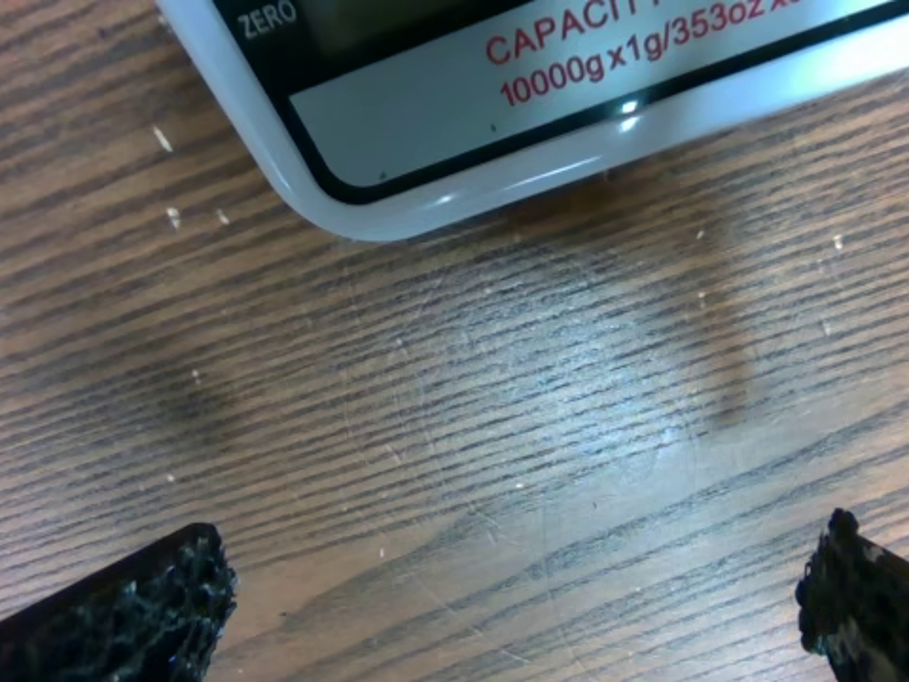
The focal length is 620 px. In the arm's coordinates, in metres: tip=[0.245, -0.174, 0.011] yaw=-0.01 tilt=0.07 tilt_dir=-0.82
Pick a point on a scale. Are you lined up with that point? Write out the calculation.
Scale: pixel (421, 110)
Where the gripper would land: (519, 466)
Offset right in the picture ~ -0.011 m
Offset up in the picture ~ 0.066 m
Picture right, in the arm's axes = (cos(yaw), sin(yaw)) = (cos(-0.01), sin(-0.01)) = (1.000, -0.010)
Picture up, in the arm's axes = (-sin(yaw), cos(yaw)) = (0.010, 1.000)
Move = offset right * picture right + offset up * picture up = -0.011 * (1.000, -0.010) + 0.066 * (0.010, 1.000) = (-0.010, 0.066) m
Target = tip + move = (0.245, -0.174) + (-0.010, 0.066) = (0.235, -0.108) m
Length of the move = sqrt((-0.010)**2 + 0.066**2) = 0.067 m
Lined up (within 0.02 m)? 0.067 >= 0.02, so no
